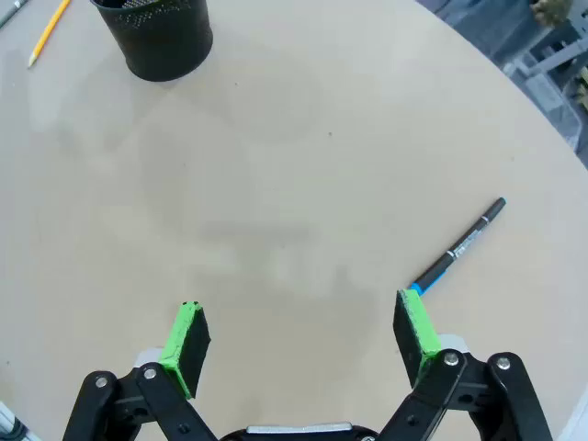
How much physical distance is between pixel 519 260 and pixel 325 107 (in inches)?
8.37

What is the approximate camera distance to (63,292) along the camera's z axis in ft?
0.82

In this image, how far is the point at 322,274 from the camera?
9.61 inches

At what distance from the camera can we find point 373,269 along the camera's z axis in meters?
0.24

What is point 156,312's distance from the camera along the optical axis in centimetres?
24.3

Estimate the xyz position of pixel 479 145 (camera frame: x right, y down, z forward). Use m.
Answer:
(0.168, -0.076, 0.258)

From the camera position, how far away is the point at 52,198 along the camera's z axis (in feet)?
0.87

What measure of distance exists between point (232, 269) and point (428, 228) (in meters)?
0.15

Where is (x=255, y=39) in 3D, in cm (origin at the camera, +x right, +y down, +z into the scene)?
(-3.2, -18.4, 28.5)

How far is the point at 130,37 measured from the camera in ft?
0.65

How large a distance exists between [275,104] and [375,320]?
0.630ft

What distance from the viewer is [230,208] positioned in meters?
0.26

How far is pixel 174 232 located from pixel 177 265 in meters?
0.03

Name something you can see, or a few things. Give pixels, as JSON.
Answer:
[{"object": "blue band", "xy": [418, 288]}]

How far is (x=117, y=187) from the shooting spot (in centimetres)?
26.4
